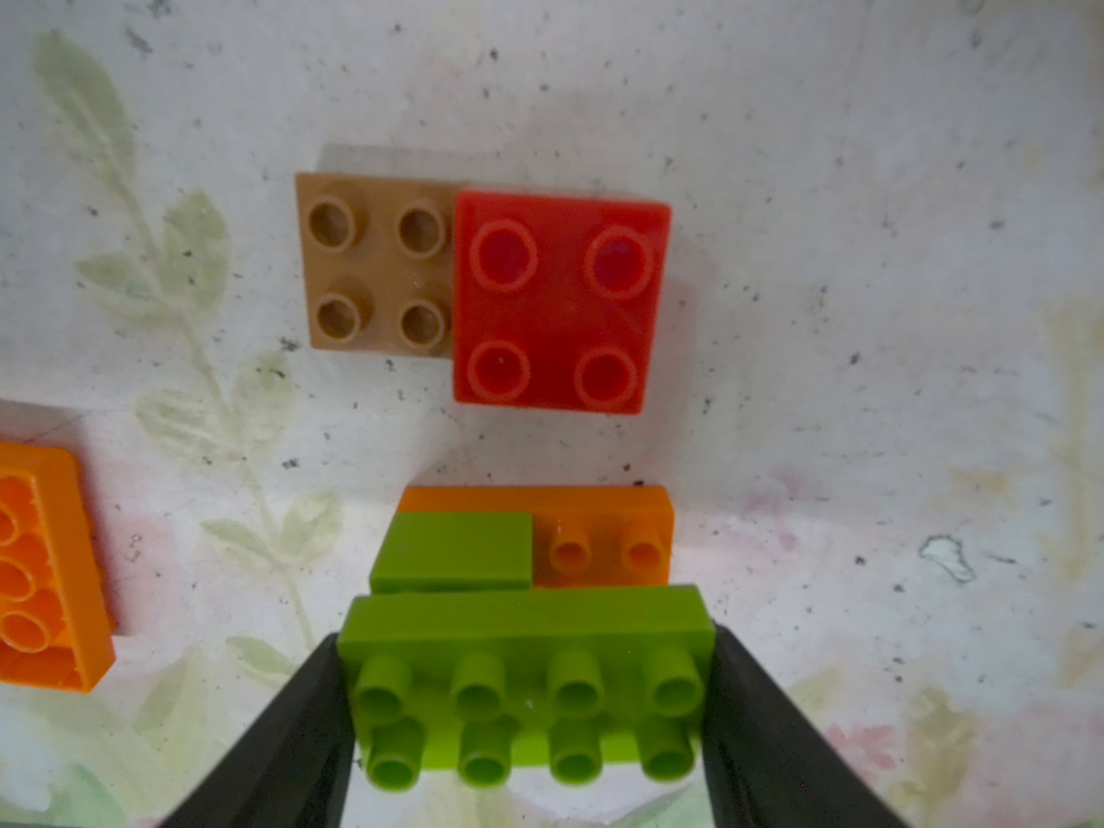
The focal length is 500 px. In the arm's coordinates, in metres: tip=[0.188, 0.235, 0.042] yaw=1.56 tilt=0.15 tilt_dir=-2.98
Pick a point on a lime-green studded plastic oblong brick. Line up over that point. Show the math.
Lime-green studded plastic oblong brick: pixel (524, 621)
Going straight down, the gripper lands at: (523, 657)
Gap right in the image ~ 0.001 m
Gap up in the image ~ 0.013 m
Image right, in the arm's axes = (cos(yaw), sin(yaw)) = (cos(1.56), sin(1.56)) = (0.011, 1.000)
Image up, in the arm's axes = (-sin(yaw), cos(yaw)) = (-1.000, 0.011)
Move = gap right * image right + gap up * image up = 0.001 * (0.011, 1.000) + 0.013 * (-1.000, 0.011) = (-0.013, 0.001) m
New position = tip + move = (0.188, 0.235) + (-0.013, 0.001) = (0.175, 0.236) m
Distance to move = sqrt((-0.013)**2 + 0.001**2) = 0.013 m
Lined up before moving (within 0.02 m)? 0.013 < 0.02, so yes
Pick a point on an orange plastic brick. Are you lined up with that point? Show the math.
Orange plastic brick: pixel (602, 547)
Going straight down, the gripper lands at: (523, 657)
Gap right in the image ~ 0.018 m
Gap up in the image ~ 0.007 m
Image right, in the arm's axes = (cos(yaw), sin(yaw)) = (cos(1.56), sin(1.56)) = (0.011, 1.000)
Image up, in the arm's axes = (-sin(yaw), cos(yaw)) = (-1.000, 0.011)
Move = gap right * image right + gap up * image up = 0.018 * (0.011, 1.000) + 0.007 * (-1.000, 0.011) = (-0.007, 0.018) m
New position = tip + move = (0.188, 0.235) + (-0.007, 0.018) = (0.181, 0.253) m
Distance to move = sqrt((-0.007)**2 + 0.018**2) = 0.019 m
Lined up (within 0.02 m)? 0.019 < 0.02, so yes
